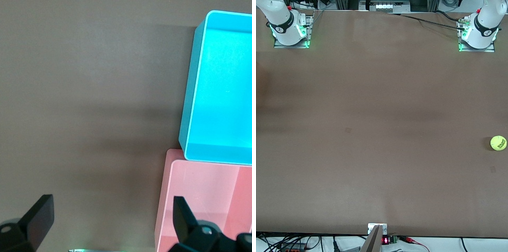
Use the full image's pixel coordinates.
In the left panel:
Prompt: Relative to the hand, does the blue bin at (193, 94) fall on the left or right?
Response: Right.

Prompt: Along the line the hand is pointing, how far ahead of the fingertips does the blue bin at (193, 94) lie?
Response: 29.6 cm.

